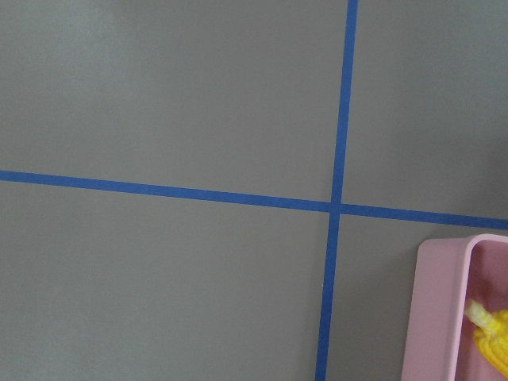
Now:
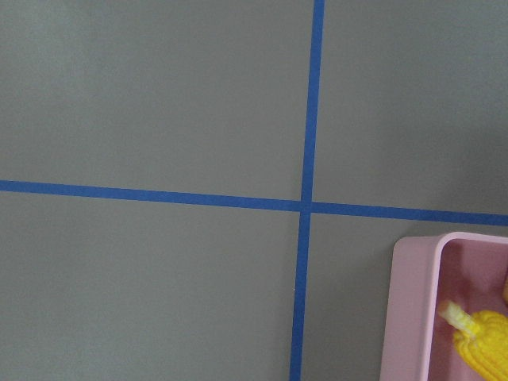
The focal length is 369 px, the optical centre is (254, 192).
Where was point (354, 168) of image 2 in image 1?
[381, 173]
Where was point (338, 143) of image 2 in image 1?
[367, 149]
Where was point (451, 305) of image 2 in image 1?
[473, 303]
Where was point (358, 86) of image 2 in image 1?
[387, 96]
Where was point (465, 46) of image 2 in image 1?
[488, 61]
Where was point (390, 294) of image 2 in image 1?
[414, 292]
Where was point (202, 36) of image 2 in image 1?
[240, 45]
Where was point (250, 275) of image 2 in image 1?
[281, 271]
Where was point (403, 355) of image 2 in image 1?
[430, 348]
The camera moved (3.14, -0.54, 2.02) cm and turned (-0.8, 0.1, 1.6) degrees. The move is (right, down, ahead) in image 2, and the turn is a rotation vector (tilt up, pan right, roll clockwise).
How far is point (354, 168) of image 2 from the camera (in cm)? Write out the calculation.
Match in image 1: (381, 173)
Lens distortion: small
With the camera's turn undone = (381, 173) rotated by (0.8, -0.1, -1.6) degrees = (380, 164)
Shift in x = 380 - 354 = 26 px
Pixels from centre = 380 - 254 = 126 px
Depth = (focal length · move right - pixels from centre · move ahead) / shift = (369 · 3.14 - 126 · 2.02) / 26 = (1158.66 - 254.52) / 26 = 904.14 / 26 = 34.8 cm
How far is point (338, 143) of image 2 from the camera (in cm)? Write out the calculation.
Match in image 1: (367, 149)
Lens distortion: small
With the camera's turn undone = (367, 149) rotated by (0.8, -0.1, -1.6) degrees = (365, 141)
Shift in x = 365 - 338 = 27 px
Pixels from centre = 365 - 254 = 111 px
Depth = (focal length · move right - pixels from centre · move ahead) / shift = (369 · 3.14 - 111 · 2.02) / 27 = (1158.66 - 224.22) / 27 = 934.44 / 27 = 34.6 cm
